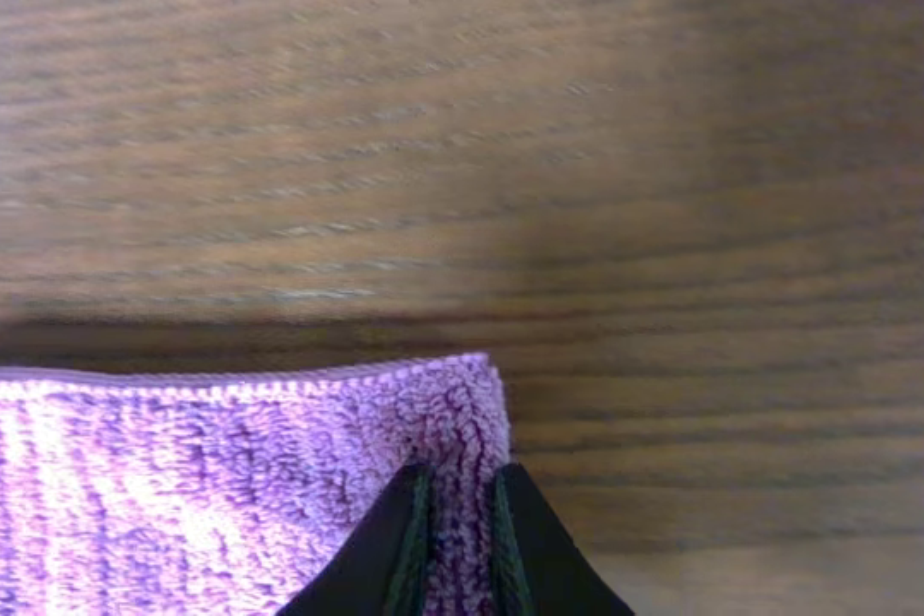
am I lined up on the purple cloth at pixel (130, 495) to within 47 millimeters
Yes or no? No.
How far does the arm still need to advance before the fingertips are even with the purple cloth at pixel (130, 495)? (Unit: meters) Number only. 0.012
